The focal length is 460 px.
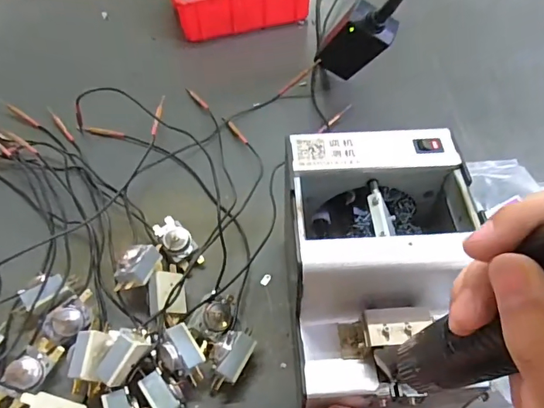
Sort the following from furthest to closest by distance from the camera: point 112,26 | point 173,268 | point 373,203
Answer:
point 112,26 → point 173,268 → point 373,203

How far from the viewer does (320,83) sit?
619 millimetres

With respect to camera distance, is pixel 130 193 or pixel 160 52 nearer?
pixel 130 193

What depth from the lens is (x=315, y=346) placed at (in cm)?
31.4

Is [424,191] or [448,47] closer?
[424,191]

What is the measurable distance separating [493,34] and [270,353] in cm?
57.4

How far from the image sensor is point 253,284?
438 millimetres

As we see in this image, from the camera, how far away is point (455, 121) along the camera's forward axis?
1.815 ft

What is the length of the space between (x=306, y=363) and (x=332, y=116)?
1.120ft

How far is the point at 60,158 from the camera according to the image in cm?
51.6

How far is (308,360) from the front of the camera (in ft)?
1.01

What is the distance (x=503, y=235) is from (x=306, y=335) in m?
0.19

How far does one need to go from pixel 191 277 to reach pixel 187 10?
38.4cm

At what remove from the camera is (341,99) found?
59.3 centimetres

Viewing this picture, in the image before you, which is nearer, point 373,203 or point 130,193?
point 373,203

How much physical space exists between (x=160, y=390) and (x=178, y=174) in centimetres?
24.6

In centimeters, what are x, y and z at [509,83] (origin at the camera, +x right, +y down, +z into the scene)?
(30.8, -15.5, 60.2)

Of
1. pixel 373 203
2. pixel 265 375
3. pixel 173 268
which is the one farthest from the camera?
pixel 173 268

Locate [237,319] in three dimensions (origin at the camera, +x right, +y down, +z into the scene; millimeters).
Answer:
(-32, 106, 412)

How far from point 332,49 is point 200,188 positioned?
0.23m

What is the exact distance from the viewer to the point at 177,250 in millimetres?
434

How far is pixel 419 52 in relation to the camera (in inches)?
25.49

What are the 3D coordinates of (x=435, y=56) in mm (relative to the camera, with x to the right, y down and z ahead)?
(226, -202, 645)
